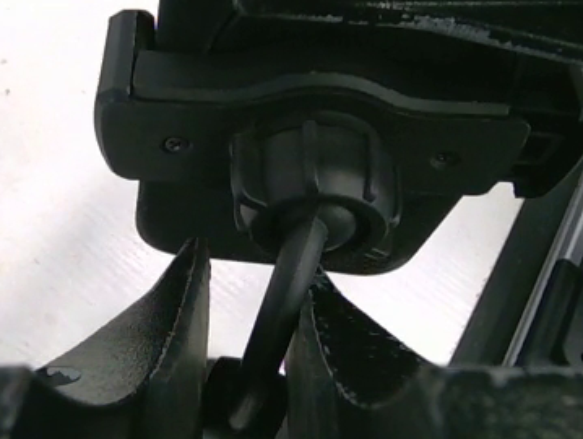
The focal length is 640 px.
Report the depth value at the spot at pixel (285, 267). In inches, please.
around 4.2 in

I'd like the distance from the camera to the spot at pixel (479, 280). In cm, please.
around 34.2 cm

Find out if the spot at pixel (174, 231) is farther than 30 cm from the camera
no

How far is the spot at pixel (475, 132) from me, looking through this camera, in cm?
around 10.9 cm

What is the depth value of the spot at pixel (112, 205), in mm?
around 286 mm

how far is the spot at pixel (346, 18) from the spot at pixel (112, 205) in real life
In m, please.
around 0.219 m

